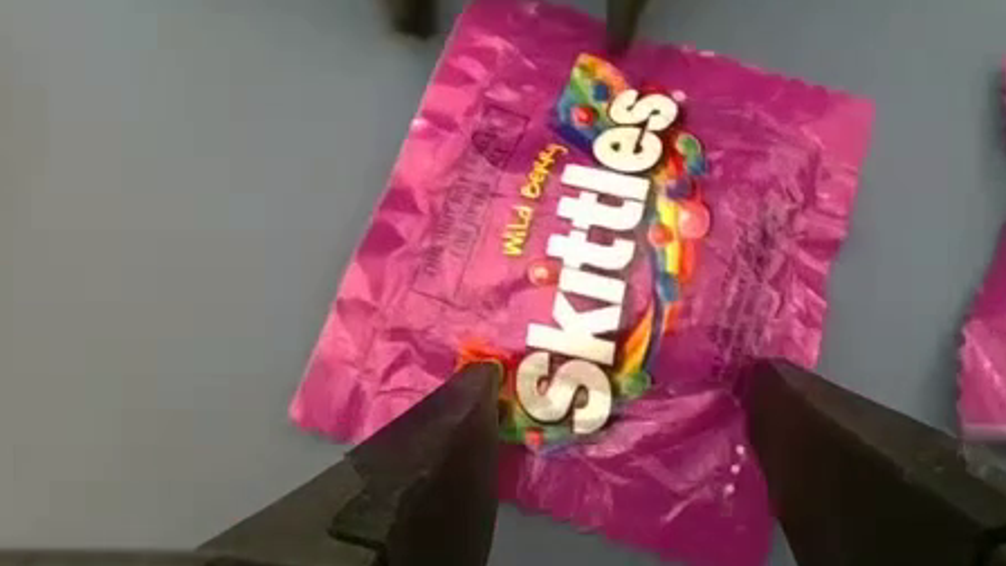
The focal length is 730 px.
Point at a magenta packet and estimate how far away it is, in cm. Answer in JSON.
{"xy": [600, 243], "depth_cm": 11.4}
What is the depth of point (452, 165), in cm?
12.1
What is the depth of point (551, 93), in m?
0.123
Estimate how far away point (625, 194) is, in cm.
11.6
